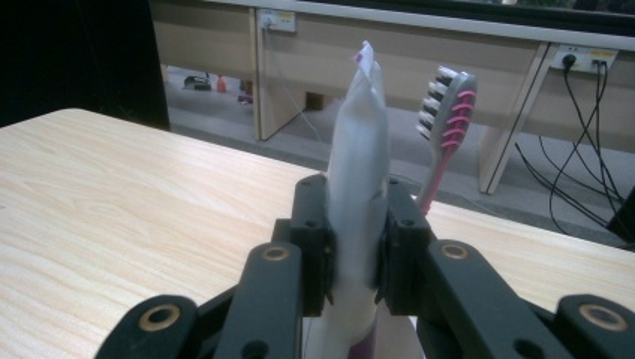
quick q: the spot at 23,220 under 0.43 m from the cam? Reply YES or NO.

YES

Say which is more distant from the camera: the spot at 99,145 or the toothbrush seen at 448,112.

the spot at 99,145

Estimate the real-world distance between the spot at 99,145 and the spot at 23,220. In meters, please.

0.142 m

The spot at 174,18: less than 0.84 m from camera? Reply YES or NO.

NO

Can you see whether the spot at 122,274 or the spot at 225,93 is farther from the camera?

the spot at 225,93

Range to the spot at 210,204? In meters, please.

0.330 m

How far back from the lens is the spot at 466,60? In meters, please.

1.194 m

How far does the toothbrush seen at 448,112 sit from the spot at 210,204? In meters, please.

0.272 m

